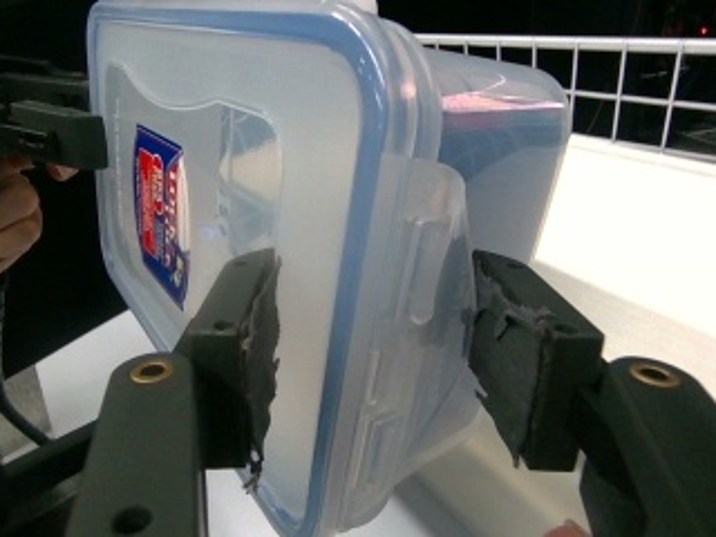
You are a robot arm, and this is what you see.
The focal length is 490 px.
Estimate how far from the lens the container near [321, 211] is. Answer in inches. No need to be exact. 4 in
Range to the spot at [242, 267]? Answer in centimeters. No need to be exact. 9 cm
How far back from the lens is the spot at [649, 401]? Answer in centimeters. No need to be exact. 6 cm
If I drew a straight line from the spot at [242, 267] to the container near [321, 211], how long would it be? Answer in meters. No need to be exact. 0.02 m
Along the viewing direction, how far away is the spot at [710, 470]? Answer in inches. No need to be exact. 2 in
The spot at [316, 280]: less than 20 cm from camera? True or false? True
